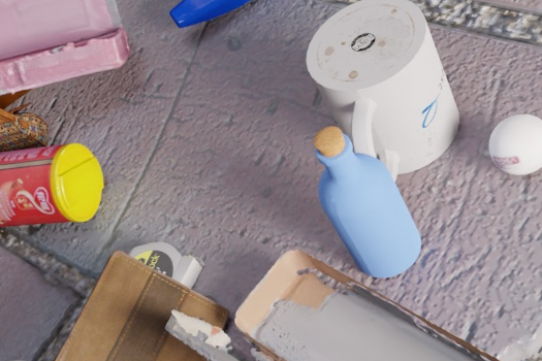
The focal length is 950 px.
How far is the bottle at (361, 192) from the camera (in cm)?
61.5
